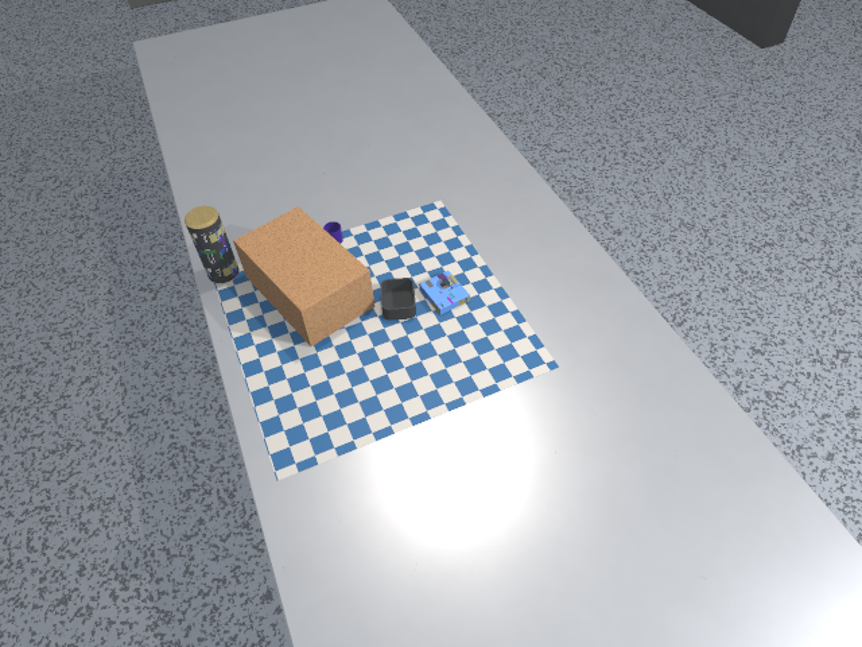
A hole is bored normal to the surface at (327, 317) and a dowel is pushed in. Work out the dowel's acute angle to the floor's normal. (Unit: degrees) About 90°
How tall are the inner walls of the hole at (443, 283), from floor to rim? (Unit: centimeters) About 1.2 cm
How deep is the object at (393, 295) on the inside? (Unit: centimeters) About 2.4 cm
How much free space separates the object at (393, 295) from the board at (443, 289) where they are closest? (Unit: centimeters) About 1.1 cm
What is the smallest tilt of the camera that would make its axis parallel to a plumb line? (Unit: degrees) About 39°
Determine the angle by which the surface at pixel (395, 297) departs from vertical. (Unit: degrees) About 89°
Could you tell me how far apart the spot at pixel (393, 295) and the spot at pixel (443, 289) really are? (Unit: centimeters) About 8.4 cm
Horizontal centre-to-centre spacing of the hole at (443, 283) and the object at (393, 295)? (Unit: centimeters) About 8.0 cm
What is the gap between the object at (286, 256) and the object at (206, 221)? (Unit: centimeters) About 1.4 cm
